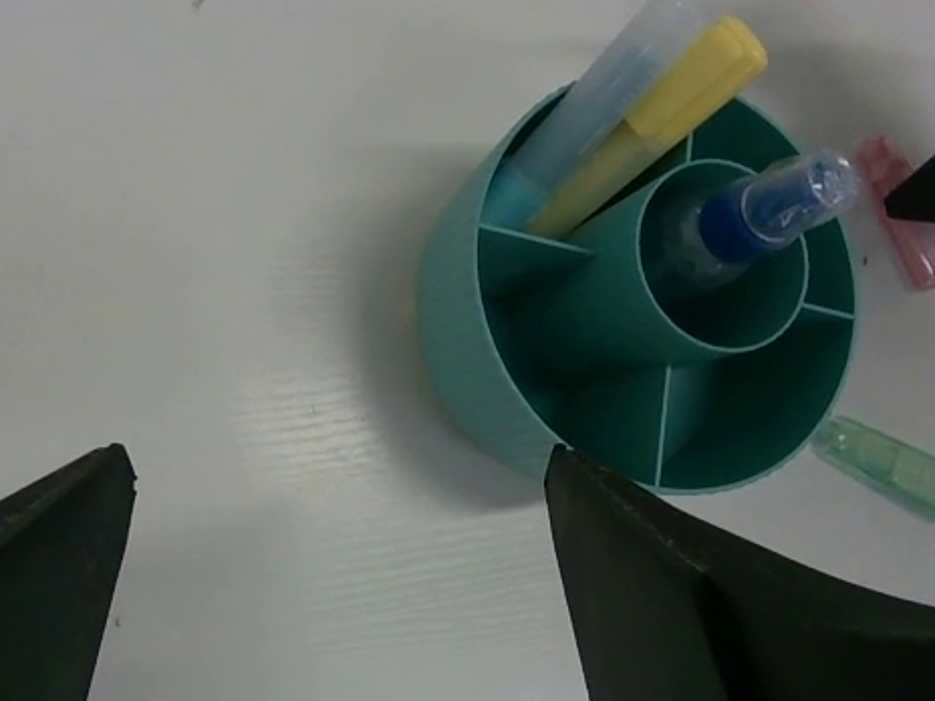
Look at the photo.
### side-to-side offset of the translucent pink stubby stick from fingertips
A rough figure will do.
0.29 meters to the right

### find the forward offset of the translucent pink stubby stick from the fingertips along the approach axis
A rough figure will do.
roughly 0.21 meters

